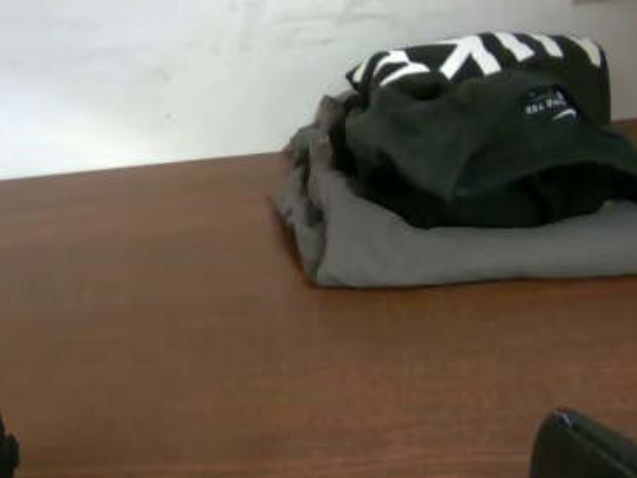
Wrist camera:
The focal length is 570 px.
distance from camera to pixel (318, 126)? No need to be exact. Answer: 23 inches.
Give me the depth of pixel (568, 28). No need to be exact. Answer: 23 inches.
Between pixel (431, 51) and pixel (318, 126), how far is it? No need to be exact. Answer: 5 inches.
Distance between pixel (239, 300) and pixel (458, 318) please
No need to be exact. Answer: 6 inches.
How far apart are pixel (447, 447) and pixel (568, 28) in real space, point to point? No need to be exact. Answer: 18 inches.
Say which is more distant from the camera: pixel (431, 51) or pixel (458, 318). Answer: Pixel (431, 51).
Relative to the camera, is pixel (456, 440) nearer than pixel (239, 300)? Answer: Yep.
